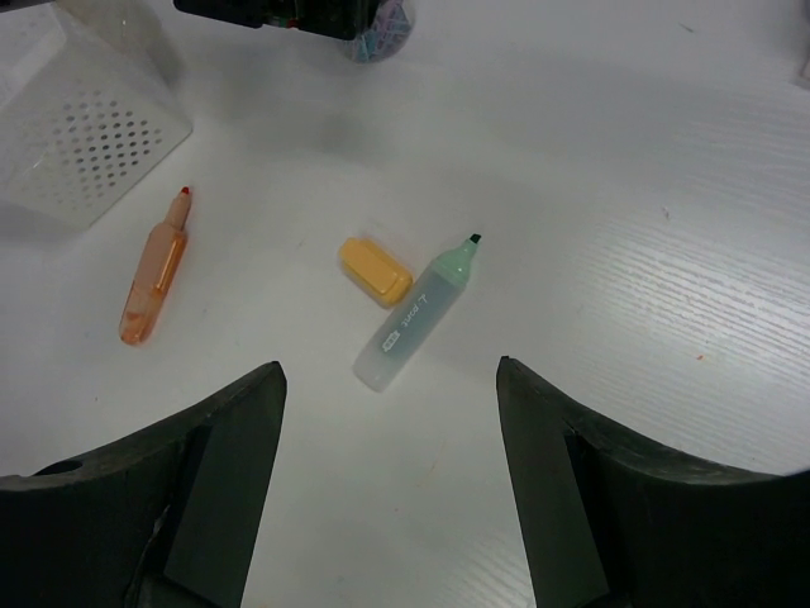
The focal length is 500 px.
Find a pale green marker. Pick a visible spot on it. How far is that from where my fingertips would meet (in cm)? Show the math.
Where the fingertips would meet: at (389, 372), depth ≈ 14.9 cm
Pale green marker: at (439, 285), depth ≈ 28.2 cm
Ahead = object depth - fingertip depth = 28.2 - 14.9 = 13.3 cm
Right of the fingertips ≈ 2.3 cm
Down from the fingertips ≈ -3.1 cm
Straight-line distance = √(ahead² + right² + down²) = √(13.3² + 2.3² + (-3.1)²) = 13.8 cm
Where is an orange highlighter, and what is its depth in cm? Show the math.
Position in the image: (167, 241)
Edge pixels: (127, 343), (188, 188)
Size in pixels = √((188 - 127)² + (343 - 188)²) = 167 px
True size ≈ 11.7 cm
Distance = focal length · true size / size in pixels = 500 · 11.7 / 167 = 35.0 cm
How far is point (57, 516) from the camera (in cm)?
5.4
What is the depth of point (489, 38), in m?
0.310
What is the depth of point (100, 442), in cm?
34.8
